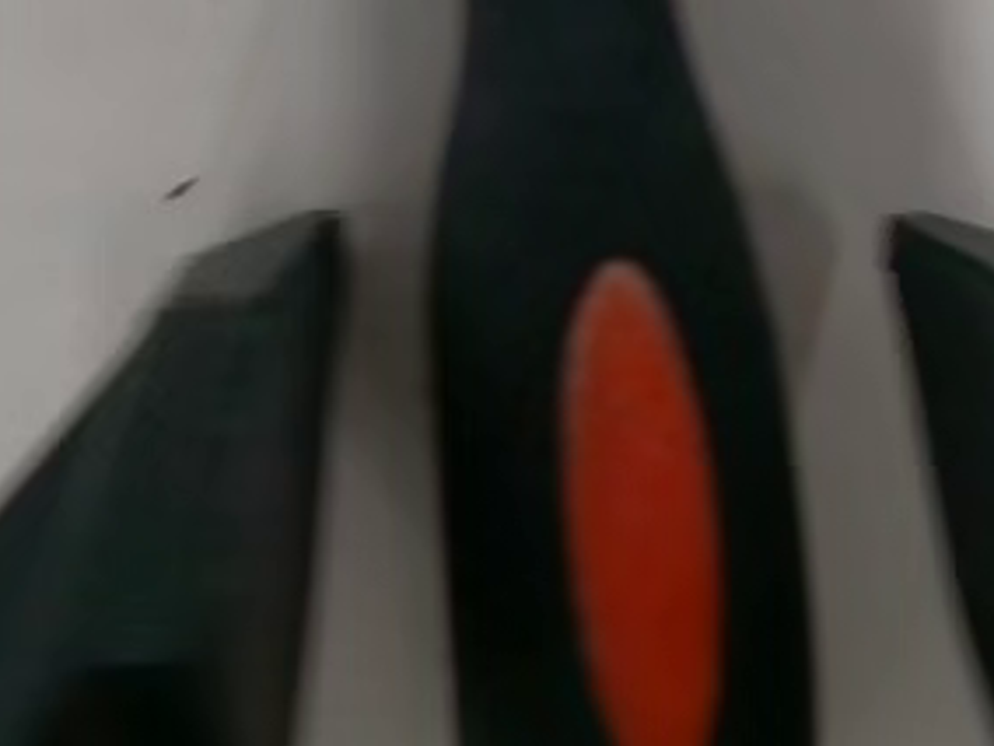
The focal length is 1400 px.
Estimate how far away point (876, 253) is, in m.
0.104
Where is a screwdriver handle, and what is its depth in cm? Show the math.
Position in the image: (614, 401)
Opposite edges: (437, 372), (775, 349)
Size in pixels = sqrt((775 - 437)**2 + (372 - 349)**2) = 339 px
Physical size ~ 2.2 cm
Distance from the camera = focal length * physical size / size in pixels = 1400 * 2.2 / 339 = 9.1 cm
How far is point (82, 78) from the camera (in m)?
0.104
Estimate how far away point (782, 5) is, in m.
0.107
